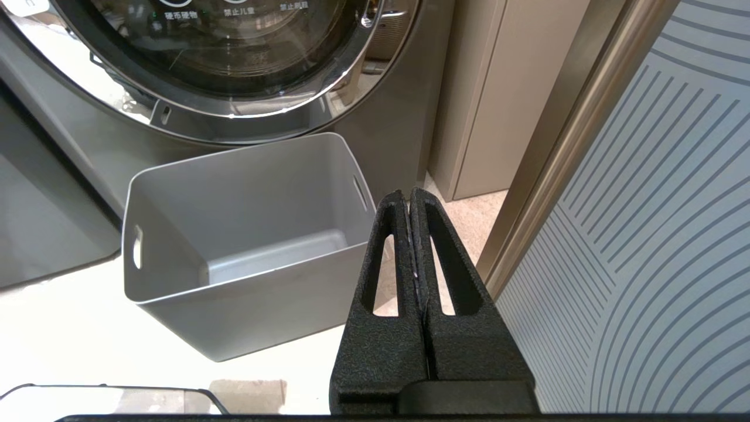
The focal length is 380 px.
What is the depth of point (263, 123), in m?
0.62
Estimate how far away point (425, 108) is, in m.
0.73
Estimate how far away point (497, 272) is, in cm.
43.0
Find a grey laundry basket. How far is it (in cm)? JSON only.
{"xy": [248, 217], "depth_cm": 77.1}
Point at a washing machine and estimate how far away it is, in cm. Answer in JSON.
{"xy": [157, 82], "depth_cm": 53.6}
